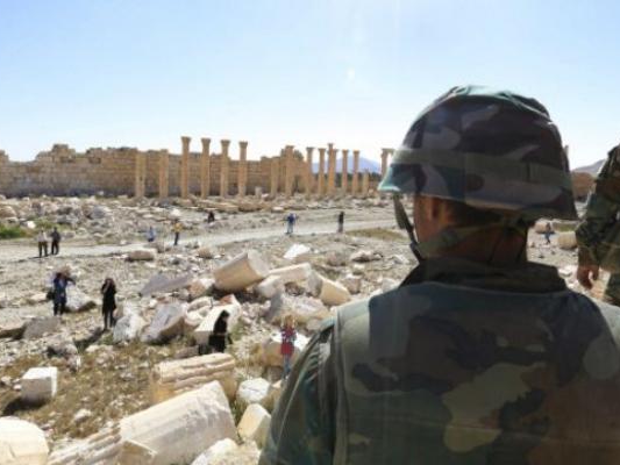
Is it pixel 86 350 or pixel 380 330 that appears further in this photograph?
pixel 86 350

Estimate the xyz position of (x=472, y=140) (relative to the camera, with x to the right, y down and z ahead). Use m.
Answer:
(0.39, -0.22, 1.32)

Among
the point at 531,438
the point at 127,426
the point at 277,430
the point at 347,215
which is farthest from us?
the point at 347,215

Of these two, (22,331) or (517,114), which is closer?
(517,114)

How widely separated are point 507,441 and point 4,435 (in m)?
4.38

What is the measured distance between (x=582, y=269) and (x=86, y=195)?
3560cm

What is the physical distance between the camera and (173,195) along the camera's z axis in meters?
38.9

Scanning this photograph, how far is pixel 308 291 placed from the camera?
31.8 feet

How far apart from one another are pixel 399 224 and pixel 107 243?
17.9 m

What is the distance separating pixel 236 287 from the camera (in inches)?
377

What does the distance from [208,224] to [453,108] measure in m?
21.6

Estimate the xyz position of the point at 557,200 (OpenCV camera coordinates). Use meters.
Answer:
(0.60, -0.08, 1.31)

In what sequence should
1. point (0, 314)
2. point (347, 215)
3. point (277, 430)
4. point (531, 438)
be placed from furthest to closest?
point (347, 215)
point (0, 314)
point (277, 430)
point (531, 438)

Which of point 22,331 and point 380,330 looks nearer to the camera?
point 380,330

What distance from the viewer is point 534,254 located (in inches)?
628

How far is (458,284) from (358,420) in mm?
369

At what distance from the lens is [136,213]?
2511 centimetres

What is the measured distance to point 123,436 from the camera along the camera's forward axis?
4294mm

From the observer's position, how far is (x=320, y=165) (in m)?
43.0

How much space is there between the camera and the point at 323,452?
120 centimetres

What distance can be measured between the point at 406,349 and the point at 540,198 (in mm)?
495

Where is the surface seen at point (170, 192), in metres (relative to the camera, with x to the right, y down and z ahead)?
(-10.00, -2.88, 39.92)

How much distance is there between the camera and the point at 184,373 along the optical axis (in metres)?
5.52
